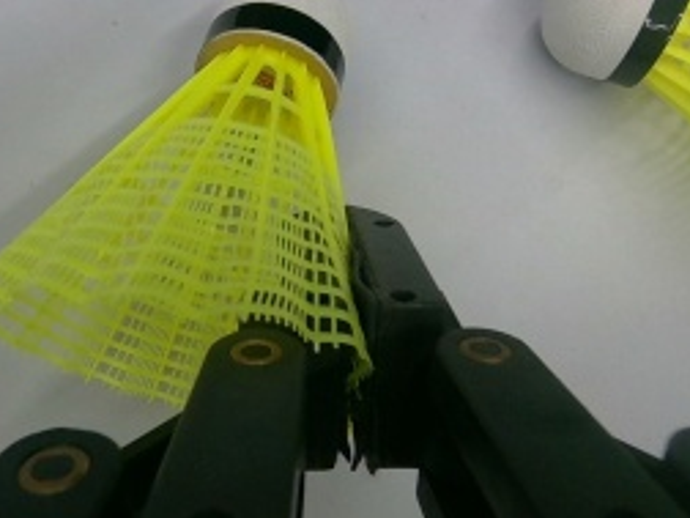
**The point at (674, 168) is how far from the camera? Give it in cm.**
15.2 centimetres

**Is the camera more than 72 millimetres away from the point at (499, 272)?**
yes

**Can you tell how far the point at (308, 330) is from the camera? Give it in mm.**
85 millimetres

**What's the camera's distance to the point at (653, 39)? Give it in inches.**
4.9 inches

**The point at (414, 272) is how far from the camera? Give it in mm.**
90 millimetres

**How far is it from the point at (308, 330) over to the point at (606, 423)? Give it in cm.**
9.2 centimetres

